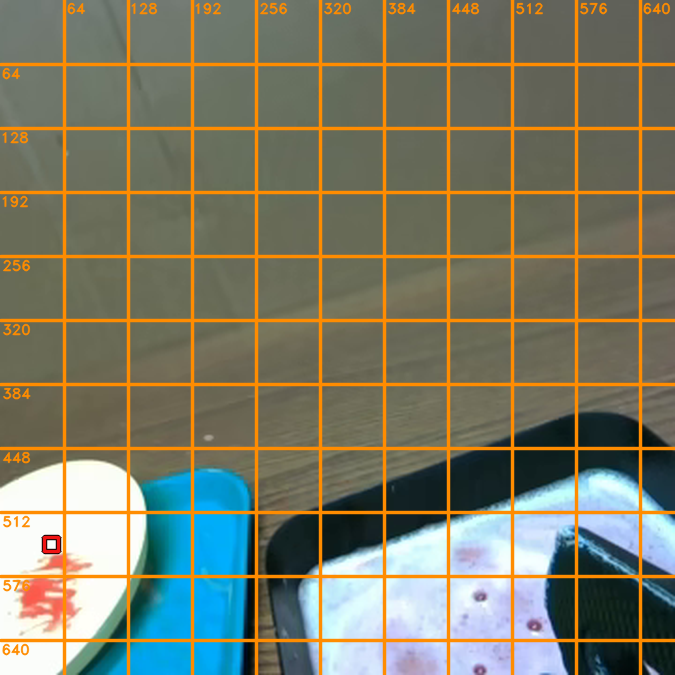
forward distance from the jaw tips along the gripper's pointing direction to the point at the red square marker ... 23.7cm
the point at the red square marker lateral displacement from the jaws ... 13.6cm to the left
